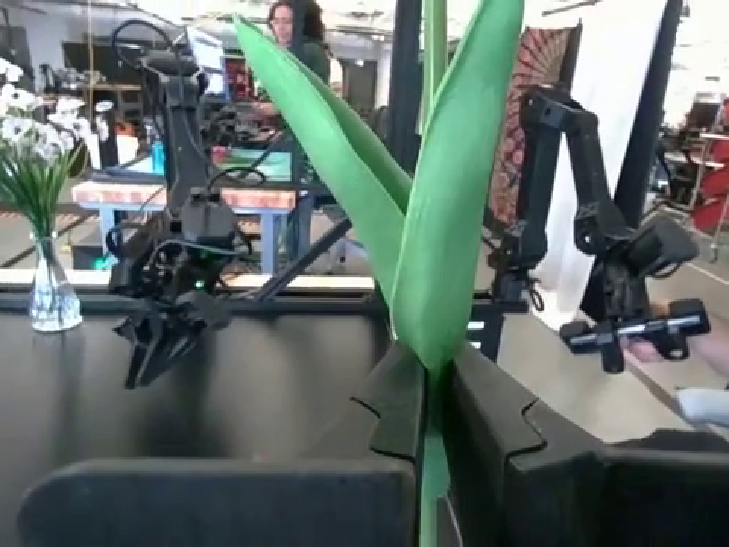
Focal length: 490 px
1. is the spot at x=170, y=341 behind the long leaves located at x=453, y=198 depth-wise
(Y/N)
Y
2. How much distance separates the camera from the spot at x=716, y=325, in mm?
649 mm
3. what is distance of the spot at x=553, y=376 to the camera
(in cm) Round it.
254 cm
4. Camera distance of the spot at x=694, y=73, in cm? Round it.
387 cm
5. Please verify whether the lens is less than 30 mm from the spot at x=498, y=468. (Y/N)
N
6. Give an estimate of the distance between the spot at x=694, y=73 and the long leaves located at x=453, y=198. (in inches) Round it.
193 in
